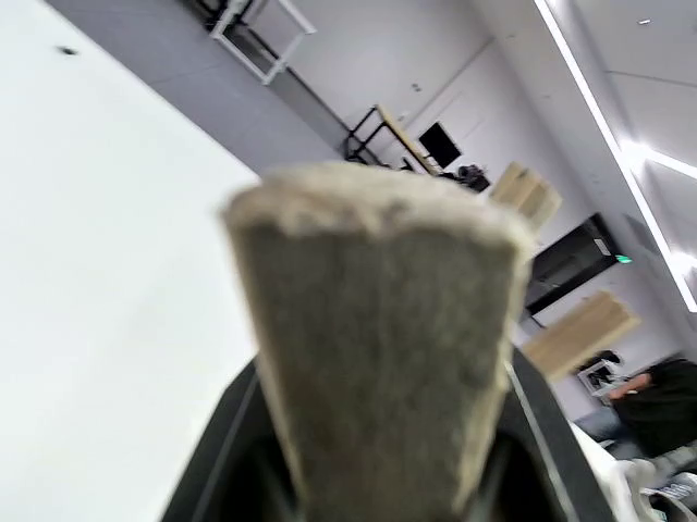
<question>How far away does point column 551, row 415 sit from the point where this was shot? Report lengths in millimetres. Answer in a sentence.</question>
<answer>The range from the camera to point column 551, row 415 is 60 mm.</answer>
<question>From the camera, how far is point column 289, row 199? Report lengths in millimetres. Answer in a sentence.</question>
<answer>Looking through the camera, point column 289, row 199 is about 45 mm away.</answer>
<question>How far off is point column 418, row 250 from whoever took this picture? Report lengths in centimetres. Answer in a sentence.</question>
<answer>From the viewpoint of this photo, point column 418, row 250 is 4.4 cm away.</answer>
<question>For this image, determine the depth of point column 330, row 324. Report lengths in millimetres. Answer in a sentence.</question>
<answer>Point column 330, row 324 sits 47 mm from the camera.</answer>
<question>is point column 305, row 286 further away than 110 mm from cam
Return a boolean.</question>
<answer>false</answer>
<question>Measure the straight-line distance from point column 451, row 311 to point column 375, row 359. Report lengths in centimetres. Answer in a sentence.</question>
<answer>Taking depth into account, point column 451, row 311 and point column 375, row 359 are 1.3 cm apart.</answer>
